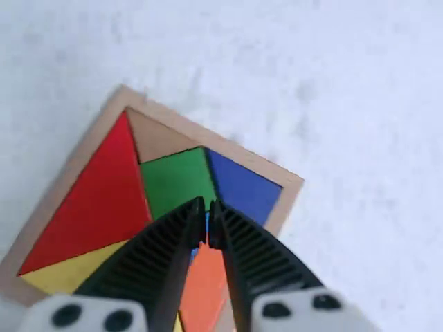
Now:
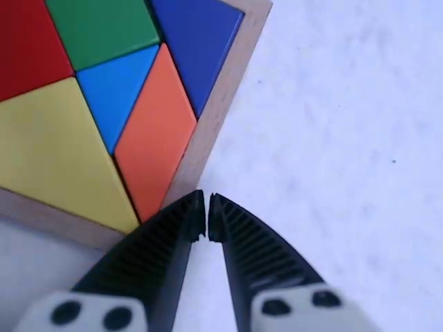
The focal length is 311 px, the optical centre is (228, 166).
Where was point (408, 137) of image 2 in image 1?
[406, 284]
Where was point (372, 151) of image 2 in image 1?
[376, 293]
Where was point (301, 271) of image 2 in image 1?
on the gripper
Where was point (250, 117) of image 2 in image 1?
hidden
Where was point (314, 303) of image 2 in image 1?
on the gripper
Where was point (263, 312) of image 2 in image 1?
on the gripper
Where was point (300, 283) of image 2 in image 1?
on the gripper
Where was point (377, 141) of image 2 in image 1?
[381, 285]
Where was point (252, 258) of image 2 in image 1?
on the gripper
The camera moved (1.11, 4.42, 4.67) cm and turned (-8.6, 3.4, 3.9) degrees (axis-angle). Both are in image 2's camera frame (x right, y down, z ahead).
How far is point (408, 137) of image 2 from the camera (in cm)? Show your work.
Match in image 1: (406, 284)
Lens distortion: small
With the camera's turn undone = (406, 284) rotated by (8.6, -3.4, -3.9) degrees = (381, 220)
Parallax in y = 220 − 137 = 83 px
Pixels from centre = 220 − 166 = 54 px
Depth = (focal length × move down − pixels from centre × move ahead) ÷ parallax = (311 × 4.42 − 54 × 4.67) ÷ 83 = (1374.62 − 252.18) ÷ 83 = 1122.44 ÷ 83 = 13.5 cm
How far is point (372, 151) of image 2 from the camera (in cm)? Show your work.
Match in image 1: (376, 293)
Lens distortion: small
With the camera's turn undone = (376, 293) rotated by (8.6, -3.4, -3.9) degrees = (354, 230)
Parallax in y = 230 − 151 = 79 px
Pixels from centre = 230 − 166 = 64 px
Depth = (focal length × move down − pixels from centre × move ahead) ÷ parallax = (311 × 4.42 − 64 × 4.67) ÷ 79 = (1374.62 − 298.88) ÷ 79 = 1075.74 ÷ 79 = 13.6 cm
